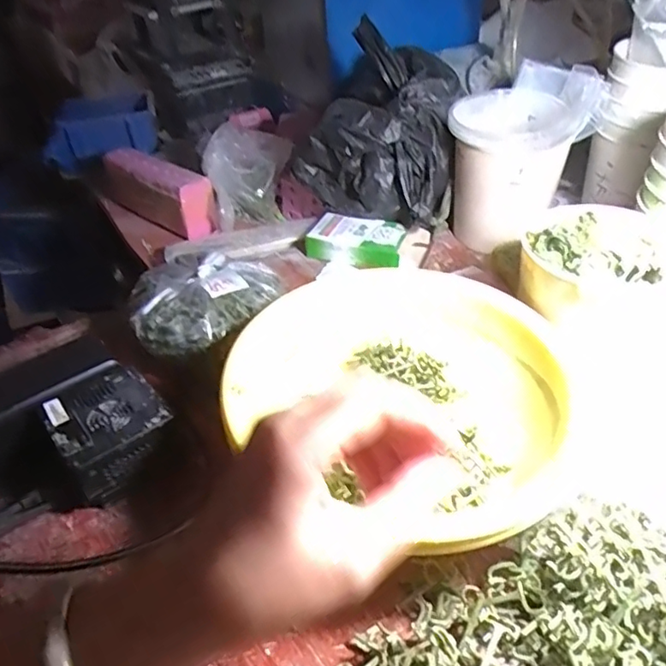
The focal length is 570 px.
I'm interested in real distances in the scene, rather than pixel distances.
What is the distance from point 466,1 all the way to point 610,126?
419 mm

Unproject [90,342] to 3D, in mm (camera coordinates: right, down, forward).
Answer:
(-192, 8, 454)

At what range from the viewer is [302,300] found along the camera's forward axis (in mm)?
449

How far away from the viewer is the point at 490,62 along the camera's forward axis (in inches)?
28.66

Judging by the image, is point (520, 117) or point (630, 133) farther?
point (520, 117)

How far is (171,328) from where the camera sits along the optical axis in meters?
0.46

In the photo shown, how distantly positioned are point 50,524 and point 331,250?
362mm

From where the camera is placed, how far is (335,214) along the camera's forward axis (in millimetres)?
648

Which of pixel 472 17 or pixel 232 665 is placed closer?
pixel 232 665

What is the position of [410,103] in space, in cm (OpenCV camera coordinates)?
(7.8, -23.1, 57.7)

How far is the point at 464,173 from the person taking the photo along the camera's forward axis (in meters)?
0.59

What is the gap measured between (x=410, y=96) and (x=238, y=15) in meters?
0.41

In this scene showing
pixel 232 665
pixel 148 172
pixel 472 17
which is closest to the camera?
pixel 232 665

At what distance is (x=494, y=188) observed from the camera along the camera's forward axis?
1.871ft

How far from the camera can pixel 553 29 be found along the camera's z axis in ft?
3.11

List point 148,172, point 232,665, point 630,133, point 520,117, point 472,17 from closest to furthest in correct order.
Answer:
1. point 232,665
2. point 630,133
3. point 520,117
4. point 148,172
5. point 472,17

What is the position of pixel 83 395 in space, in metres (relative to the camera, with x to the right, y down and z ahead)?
(-0.185, 0.046, 0.425)

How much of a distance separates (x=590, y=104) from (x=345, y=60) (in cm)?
36.8

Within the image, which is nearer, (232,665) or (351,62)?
(232,665)

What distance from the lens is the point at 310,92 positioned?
84.6cm

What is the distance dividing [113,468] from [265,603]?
216 millimetres

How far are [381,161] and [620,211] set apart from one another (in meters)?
0.24

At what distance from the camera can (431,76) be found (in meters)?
0.59
